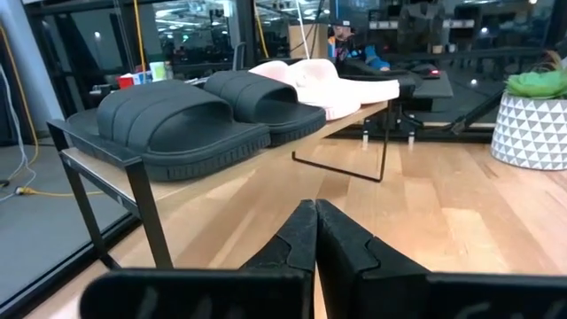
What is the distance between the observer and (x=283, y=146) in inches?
10.95

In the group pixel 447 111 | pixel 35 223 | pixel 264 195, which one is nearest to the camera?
pixel 264 195

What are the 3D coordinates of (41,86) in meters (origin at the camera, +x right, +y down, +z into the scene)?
(-3.746, -1.173, 4.341)

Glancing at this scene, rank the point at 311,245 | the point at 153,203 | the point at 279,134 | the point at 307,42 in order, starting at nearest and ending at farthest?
the point at 311,245 → the point at 153,203 → the point at 279,134 → the point at 307,42

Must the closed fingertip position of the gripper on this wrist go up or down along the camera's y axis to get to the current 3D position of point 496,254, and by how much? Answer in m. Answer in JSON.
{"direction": "down", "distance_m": 0.087}

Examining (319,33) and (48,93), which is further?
(48,93)

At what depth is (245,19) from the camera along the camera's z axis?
1.18 m

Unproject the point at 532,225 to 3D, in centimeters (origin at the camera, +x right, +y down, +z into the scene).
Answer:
(32.6, 8.3, 37.5)

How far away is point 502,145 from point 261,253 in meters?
0.66

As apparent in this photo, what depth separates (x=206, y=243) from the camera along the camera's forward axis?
388 mm

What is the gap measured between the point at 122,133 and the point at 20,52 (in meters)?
5.57

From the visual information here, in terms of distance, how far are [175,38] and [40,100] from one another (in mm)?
2600

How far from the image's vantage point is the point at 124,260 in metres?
0.37

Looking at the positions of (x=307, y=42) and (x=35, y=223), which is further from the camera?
(x=35, y=223)

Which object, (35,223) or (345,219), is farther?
(35,223)

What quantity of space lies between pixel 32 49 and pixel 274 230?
5.67 metres

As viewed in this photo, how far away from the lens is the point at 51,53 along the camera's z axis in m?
4.37

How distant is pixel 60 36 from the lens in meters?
4.26

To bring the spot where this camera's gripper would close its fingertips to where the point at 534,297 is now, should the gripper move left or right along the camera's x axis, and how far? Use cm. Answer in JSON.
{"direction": "right", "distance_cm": 2.0}

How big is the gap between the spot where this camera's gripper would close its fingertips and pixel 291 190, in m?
0.40

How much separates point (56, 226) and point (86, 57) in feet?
11.32

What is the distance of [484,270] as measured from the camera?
308 mm

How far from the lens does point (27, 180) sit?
9.064ft

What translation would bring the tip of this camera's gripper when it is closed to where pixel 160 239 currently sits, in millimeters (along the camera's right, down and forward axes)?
(-102, 37, 100)

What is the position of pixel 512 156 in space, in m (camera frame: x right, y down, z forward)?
(0.435, -0.013, 0.544)

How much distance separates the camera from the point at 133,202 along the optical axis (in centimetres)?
20.3

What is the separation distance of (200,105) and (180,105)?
0.057 feet
